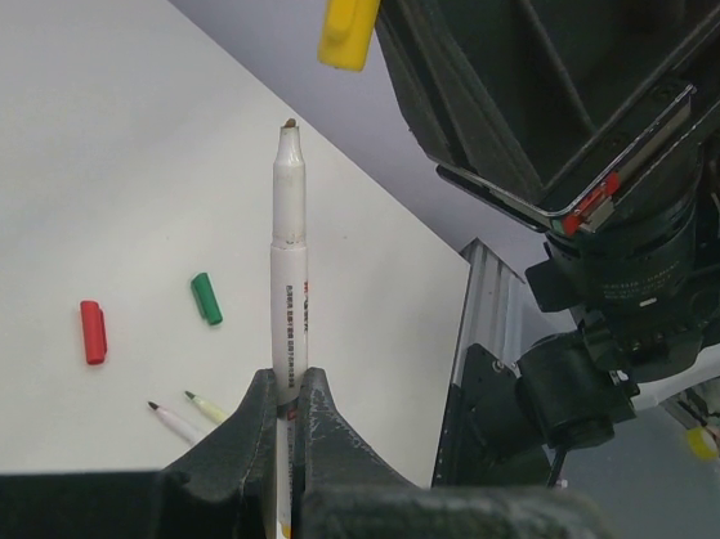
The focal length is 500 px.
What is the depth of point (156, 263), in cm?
38.3
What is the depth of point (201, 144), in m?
0.483
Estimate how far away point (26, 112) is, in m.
0.385
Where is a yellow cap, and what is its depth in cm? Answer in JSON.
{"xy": [353, 5], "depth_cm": 10.3}
